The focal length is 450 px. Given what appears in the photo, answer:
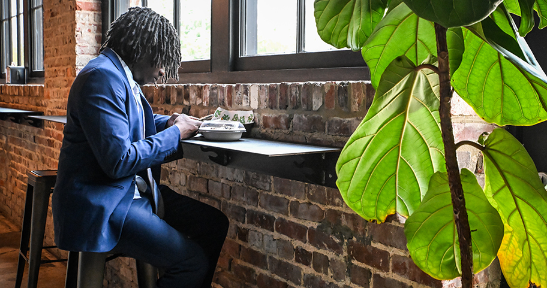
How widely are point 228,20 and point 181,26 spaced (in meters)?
0.50

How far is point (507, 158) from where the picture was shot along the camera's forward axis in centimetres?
83

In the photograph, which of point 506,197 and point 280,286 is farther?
point 280,286

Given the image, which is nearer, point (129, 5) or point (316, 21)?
point (316, 21)

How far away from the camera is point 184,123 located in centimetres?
185

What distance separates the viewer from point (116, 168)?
5.31 feet

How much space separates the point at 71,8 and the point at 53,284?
6.48 feet

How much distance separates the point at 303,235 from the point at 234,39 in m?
1.06

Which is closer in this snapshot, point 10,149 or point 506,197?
point 506,197

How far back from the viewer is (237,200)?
2.09 m

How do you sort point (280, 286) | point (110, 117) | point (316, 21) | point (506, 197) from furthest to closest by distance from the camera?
point (280, 286)
point (110, 117)
point (316, 21)
point (506, 197)

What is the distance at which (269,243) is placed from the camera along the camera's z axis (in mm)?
1939

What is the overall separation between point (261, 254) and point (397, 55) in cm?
127

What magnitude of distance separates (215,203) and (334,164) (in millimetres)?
904

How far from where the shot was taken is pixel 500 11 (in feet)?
2.52

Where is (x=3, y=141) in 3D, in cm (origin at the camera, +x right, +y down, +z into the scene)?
(-295, -3, 494)

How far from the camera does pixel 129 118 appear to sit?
175 centimetres

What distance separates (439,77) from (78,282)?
154cm

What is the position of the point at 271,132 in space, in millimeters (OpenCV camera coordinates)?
(-9, -50, 1893)

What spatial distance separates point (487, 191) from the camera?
0.91 meters

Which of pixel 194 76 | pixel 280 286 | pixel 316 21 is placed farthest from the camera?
pixel 194 76

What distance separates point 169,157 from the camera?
1.78 meters

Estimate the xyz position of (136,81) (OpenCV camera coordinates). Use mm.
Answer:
(-618, -284, 2033)
